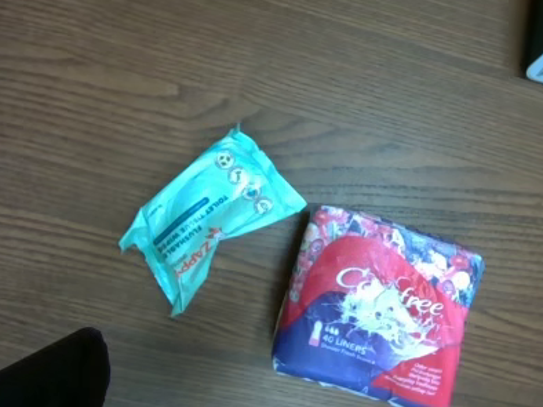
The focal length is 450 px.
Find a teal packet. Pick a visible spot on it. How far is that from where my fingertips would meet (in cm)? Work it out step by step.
Where the fingertips would meet: pixel (328, 355), depth ≈ 9.5 cm
Teal packet: pixel (229, 195), depth ≈ 33.0 cm
Ahead = object depth - fingertip depth = 33.0 - 9.5 = 23.5 cm
Right of the fingertips ≈ -7.5 cm
Down from the fingertips ≈ -3.5 cm
Total distance = √(ahead² + right² + down²) = √(23.5² + (-7.5)² + (-3.5)²) = 24.9 cm
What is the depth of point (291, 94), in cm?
37.2
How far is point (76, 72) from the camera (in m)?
0.35
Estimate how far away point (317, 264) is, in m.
0.31
